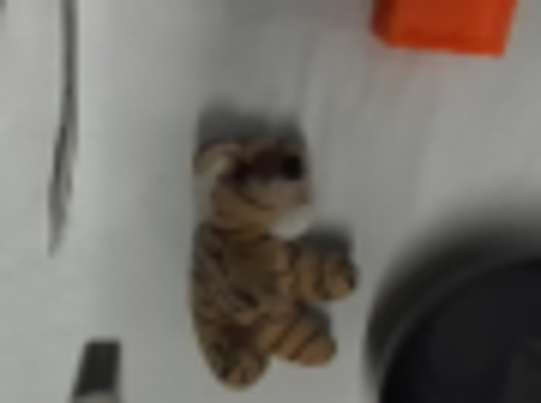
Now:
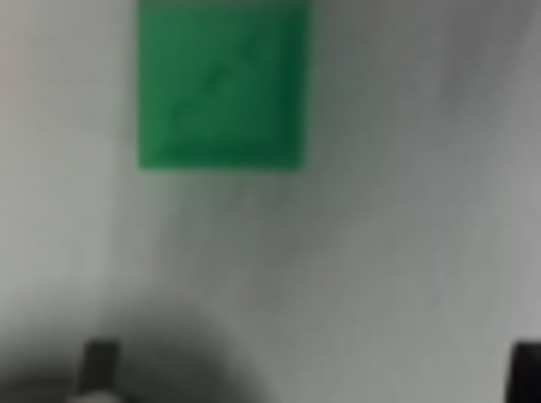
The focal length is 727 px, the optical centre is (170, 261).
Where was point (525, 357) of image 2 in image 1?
on the gripper
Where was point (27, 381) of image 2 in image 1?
[478, 247]
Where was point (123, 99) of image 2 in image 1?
out of view
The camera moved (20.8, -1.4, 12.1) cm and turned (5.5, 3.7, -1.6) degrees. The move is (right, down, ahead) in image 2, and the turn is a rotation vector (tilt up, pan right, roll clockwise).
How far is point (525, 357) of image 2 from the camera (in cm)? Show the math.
In image 1: it moves with the camera, so can't triangulate
Depth by eye ≈ 13.9 cm
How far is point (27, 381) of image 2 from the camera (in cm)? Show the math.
In image 1: (478, 247)
Lens distortion: small
Without the rotation = (478, 247) rotated by (-5.5, -3.7, 1.6) degrees = (424, 324)
Shift in x = 424 − 27 = 397 px
Pixels from centre = 424 − 170 = 254 px
Depth = (focal length × move right − pixels from centre × move ahead) / shift = (727 × 20.8 − 254 × 12.1) / 397 = (15121.6 − 3073.4) / 397 = 12048.2 / 397 = 30.3 cm
